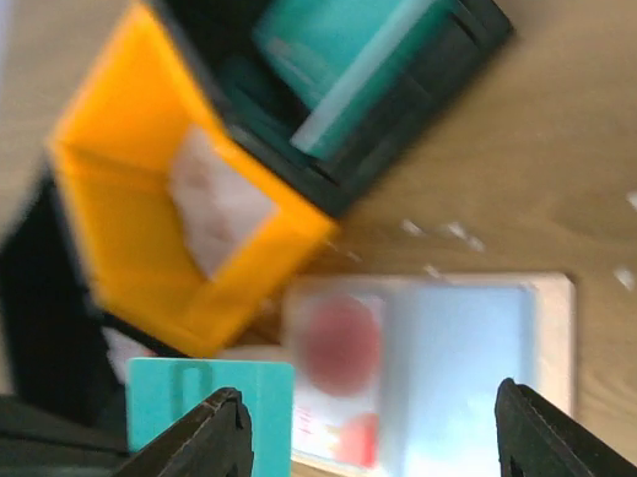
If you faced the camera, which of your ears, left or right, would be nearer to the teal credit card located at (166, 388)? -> Right.
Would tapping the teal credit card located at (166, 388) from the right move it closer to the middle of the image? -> No.
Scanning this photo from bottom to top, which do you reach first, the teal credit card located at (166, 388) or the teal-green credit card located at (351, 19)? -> The teal credit card.
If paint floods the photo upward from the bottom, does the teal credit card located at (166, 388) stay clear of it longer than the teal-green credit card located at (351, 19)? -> No.
